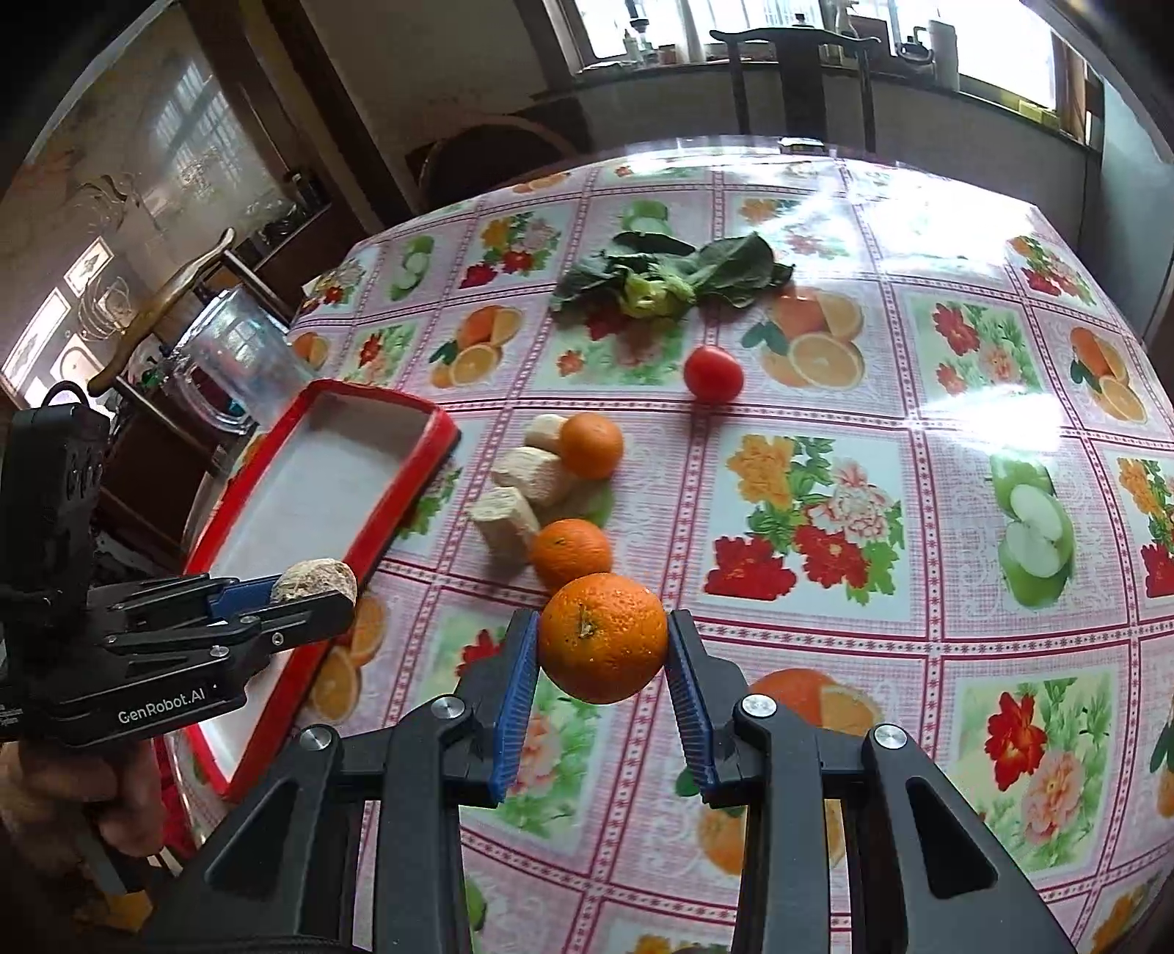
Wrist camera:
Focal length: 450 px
Does the orange at (601,630) fall short of being as far from the camera as the tomato at (715,379)? Format: JSON

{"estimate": "yes"}

Laying a cloth over one half of the frame, right or left, which half leaves the part of the red-rimmed white tray at (332,481) uncovered? Format: JSON

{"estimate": "right"}

With y growing downward, would a filter keeping objects whose y is greater than the y of the tomato at (715,379) keep the orange at (601,630)? Format: JSON

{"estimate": "yes"}

If the camera's near clipping plane were pushed steadily outward, which of the tomato at (715,379) or the orange at (601,630) would get clipped first? Format: JSON

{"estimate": "the orange"}

